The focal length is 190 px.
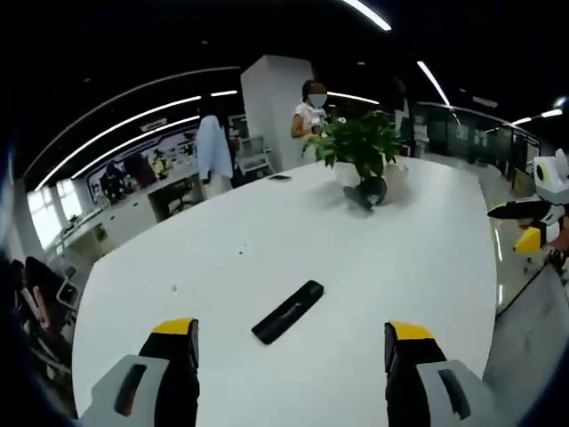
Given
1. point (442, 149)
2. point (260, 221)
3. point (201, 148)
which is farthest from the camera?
point (442, 149)

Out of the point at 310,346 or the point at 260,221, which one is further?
the point at 260,221

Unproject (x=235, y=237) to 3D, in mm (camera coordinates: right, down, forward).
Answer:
(-175, 30, 547)

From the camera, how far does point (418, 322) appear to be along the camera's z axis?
0.233m

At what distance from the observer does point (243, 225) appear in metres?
0.608

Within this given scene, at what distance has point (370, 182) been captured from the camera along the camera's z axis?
623 mm

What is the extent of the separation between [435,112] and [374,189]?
4.836 meters

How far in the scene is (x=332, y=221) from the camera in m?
0.549

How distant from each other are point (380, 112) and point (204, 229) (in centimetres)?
78.4

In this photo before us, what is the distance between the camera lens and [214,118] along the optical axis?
1.349 m

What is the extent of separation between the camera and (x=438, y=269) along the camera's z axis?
316mm

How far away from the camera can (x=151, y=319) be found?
29.4 centimetres

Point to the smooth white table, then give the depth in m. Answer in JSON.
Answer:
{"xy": [418, 257], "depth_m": 0.361}

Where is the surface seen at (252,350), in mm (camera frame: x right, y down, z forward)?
(-65, 192, 247)

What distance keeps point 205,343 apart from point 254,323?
99 mm

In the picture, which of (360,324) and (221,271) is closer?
(360,324)

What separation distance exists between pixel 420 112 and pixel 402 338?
540.4cm

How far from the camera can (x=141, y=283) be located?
399mm
